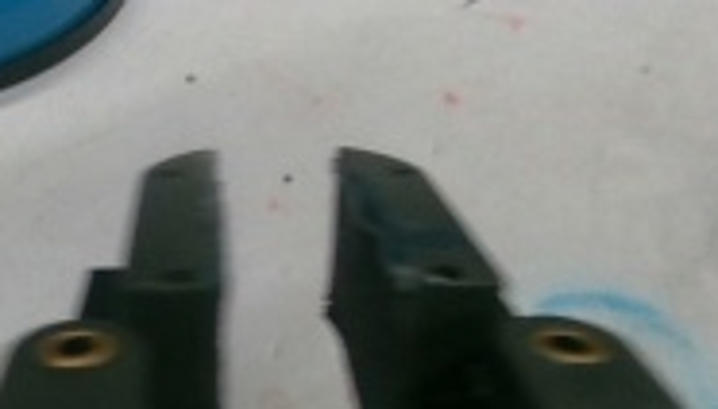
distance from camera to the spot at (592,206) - 20 cm
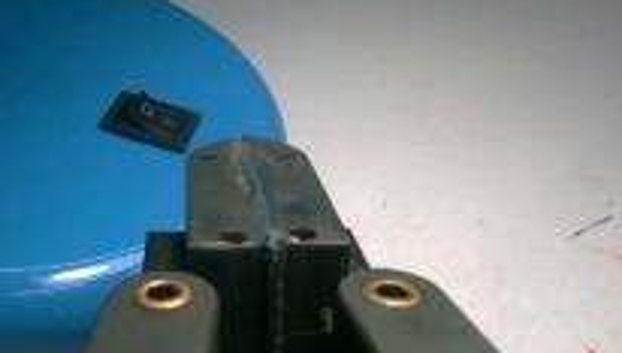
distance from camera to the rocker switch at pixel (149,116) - 16 cm
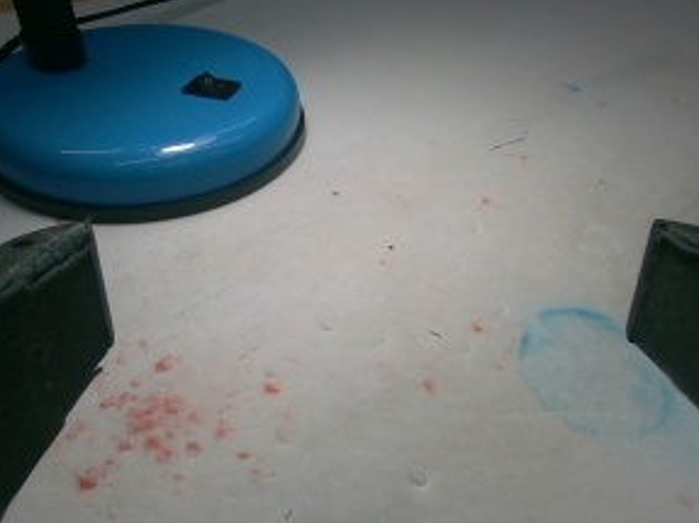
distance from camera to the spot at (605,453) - 14 cm
